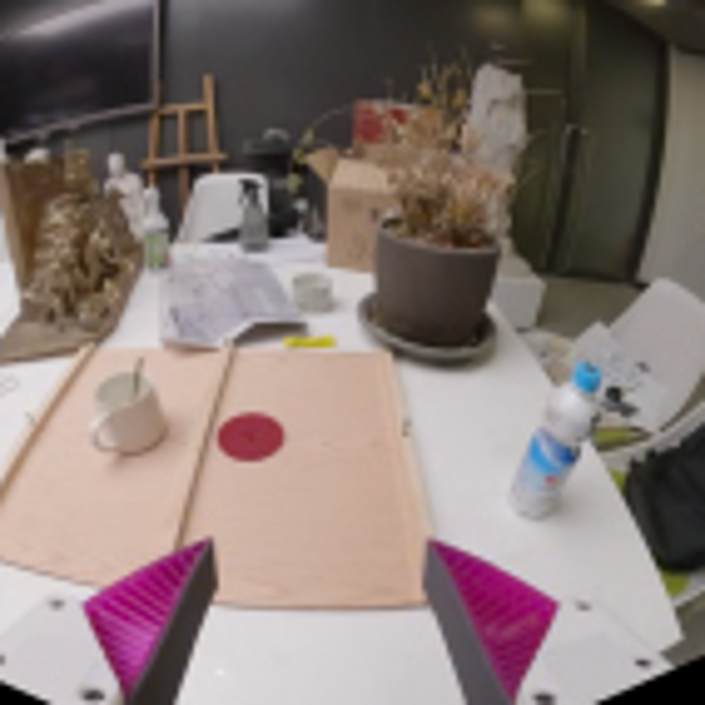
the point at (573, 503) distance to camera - 50 cm
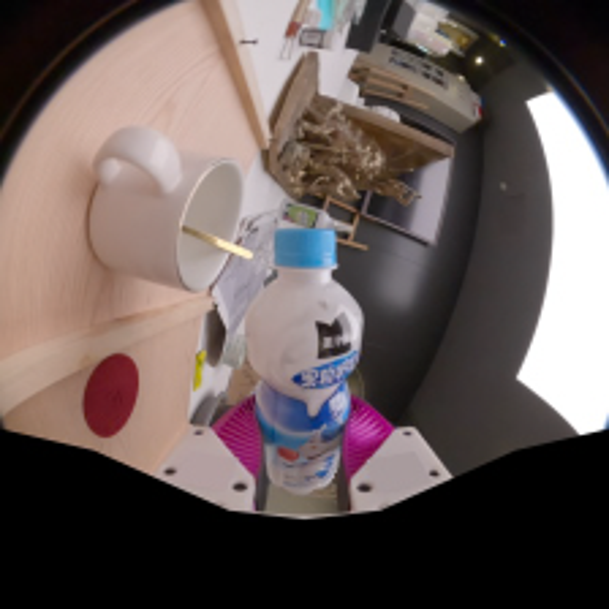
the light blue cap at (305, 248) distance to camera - 9 cm
